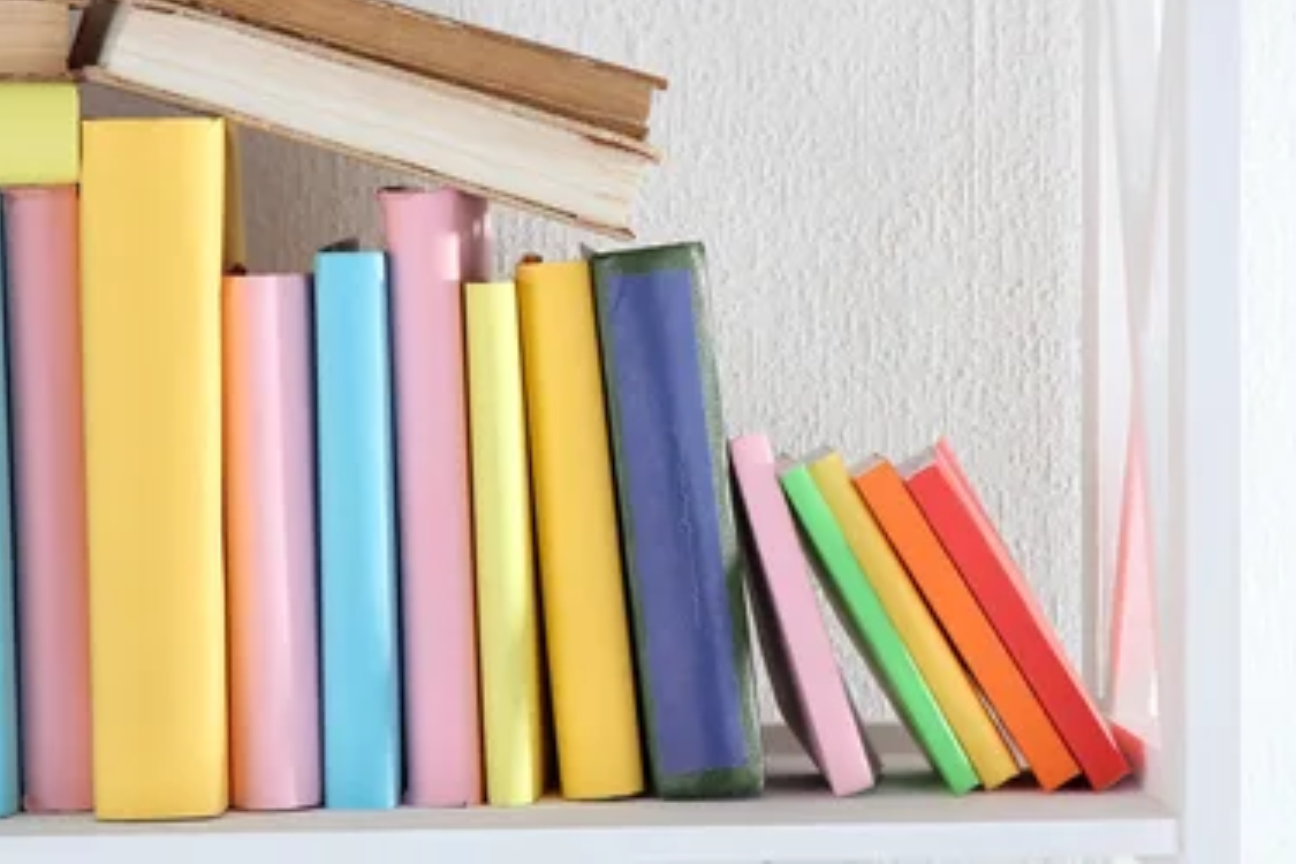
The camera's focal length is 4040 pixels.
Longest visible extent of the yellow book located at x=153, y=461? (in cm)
25.5 cm
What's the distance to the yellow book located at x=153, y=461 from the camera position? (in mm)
1487 mm
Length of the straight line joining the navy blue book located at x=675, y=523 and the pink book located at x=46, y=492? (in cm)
23.5 cm
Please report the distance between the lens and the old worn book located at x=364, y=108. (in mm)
1513 mm
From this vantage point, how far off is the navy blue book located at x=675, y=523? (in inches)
59.5 in
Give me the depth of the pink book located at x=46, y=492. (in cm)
150.9 cm
